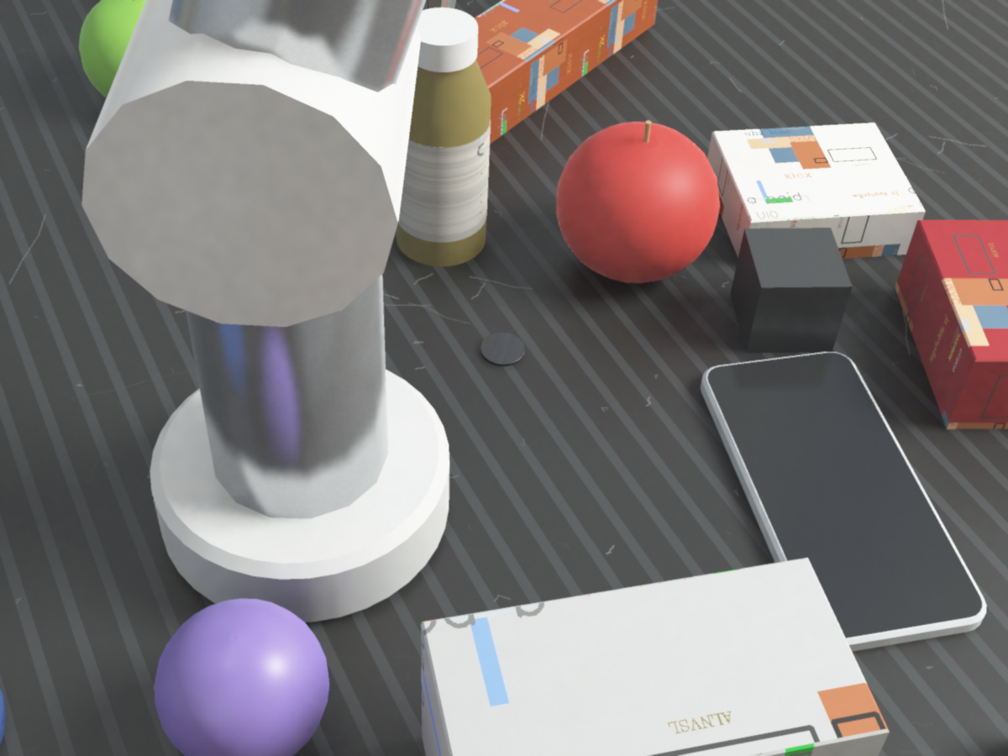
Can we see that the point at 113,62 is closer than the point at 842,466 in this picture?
No

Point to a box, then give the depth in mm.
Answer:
(816, 186), 645 mm

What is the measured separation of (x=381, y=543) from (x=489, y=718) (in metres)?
0.11

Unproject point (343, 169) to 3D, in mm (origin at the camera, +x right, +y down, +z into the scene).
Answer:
(-42, -55, 354)

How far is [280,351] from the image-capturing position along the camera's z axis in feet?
1.39

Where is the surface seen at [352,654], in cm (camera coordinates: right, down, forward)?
(-5.5, 10.1, 48.6)

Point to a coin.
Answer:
(502, 349)

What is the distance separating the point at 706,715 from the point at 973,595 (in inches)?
6.41

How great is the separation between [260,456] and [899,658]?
9.63 inches

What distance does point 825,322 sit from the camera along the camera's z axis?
1.943 ft

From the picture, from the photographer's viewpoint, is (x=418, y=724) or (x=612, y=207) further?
(x=612, y=207)

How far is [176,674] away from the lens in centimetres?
42.2

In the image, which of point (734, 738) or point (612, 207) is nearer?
point (734, 738)

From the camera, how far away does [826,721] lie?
1.292ft

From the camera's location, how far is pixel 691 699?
0.40 meters

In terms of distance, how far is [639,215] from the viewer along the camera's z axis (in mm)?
585

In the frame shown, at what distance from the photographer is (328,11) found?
337 millimetres

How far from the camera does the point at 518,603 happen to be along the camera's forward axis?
504 mm

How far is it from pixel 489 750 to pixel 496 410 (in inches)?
8.33
